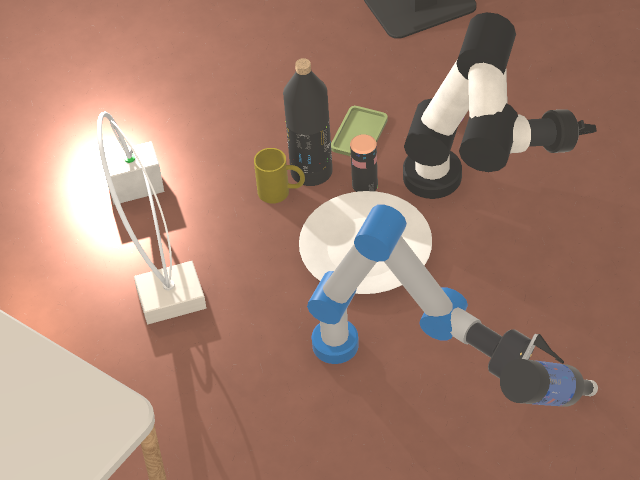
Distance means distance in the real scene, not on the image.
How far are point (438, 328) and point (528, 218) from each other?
41.3cm

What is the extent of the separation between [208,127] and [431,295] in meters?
0.799

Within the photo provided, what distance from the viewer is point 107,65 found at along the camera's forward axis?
382.7 centimetres

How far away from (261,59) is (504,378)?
1.151 metres

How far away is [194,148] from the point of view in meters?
3.655

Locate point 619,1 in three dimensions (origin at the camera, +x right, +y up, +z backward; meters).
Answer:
(0.673, 0.536, -3.876)

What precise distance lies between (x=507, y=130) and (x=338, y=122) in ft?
1.942

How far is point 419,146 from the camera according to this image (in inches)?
135.02

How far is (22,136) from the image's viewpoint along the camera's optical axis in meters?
3.702

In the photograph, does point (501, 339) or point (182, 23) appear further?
point (182, 23)

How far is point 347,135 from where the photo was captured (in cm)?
365.3

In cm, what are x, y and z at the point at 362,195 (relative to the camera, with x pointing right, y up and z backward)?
(8.7, 9.1, -352.2)

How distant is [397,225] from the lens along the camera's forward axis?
9.718 ft

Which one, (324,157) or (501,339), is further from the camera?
(324,157)

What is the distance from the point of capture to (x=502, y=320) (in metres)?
3.327

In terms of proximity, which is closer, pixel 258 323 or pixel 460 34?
pixel 258 323

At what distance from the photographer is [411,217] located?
11.427 feet
